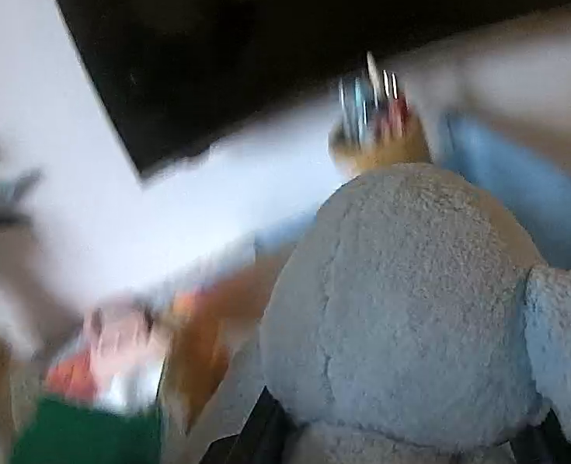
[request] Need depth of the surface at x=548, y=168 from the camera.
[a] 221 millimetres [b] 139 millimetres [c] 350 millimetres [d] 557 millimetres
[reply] [c]
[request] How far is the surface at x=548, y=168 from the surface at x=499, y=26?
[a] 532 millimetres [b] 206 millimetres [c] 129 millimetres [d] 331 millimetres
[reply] [b]
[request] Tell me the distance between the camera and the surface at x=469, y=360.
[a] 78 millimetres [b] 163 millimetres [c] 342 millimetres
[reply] [a]
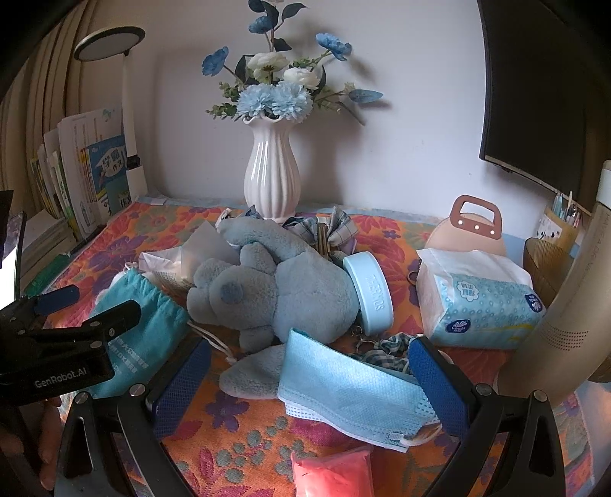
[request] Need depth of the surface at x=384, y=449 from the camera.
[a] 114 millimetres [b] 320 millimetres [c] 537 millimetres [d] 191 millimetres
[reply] [a]
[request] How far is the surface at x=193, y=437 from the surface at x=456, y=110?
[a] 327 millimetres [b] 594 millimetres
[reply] [b]
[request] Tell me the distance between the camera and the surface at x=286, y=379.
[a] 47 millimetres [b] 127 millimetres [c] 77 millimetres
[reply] [b]
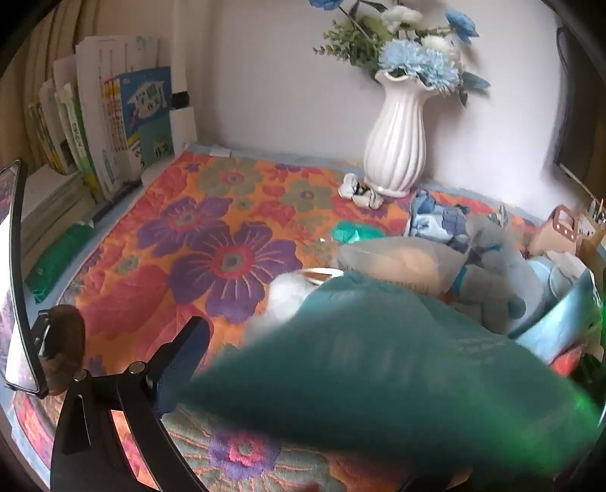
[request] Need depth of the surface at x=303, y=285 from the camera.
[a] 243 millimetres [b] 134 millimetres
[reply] [b]
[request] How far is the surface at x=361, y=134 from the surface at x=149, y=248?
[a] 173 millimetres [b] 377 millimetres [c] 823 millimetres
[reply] [b]
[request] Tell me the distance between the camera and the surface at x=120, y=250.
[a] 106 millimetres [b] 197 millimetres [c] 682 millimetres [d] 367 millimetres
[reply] [b]
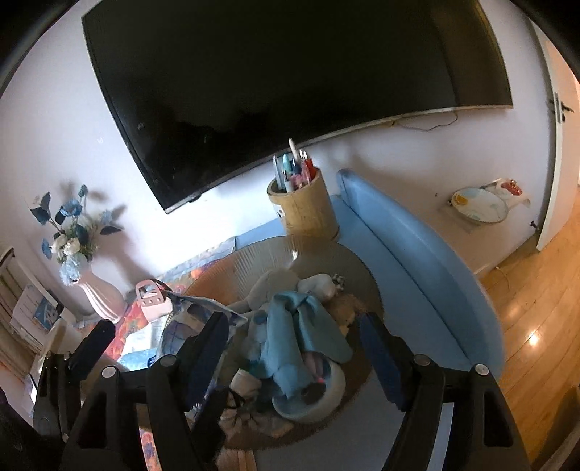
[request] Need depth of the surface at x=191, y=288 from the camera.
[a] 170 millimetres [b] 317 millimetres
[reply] [b]
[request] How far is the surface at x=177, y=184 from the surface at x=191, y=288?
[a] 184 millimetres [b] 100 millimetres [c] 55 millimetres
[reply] [a]
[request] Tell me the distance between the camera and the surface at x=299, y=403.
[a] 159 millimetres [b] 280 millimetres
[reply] [a]
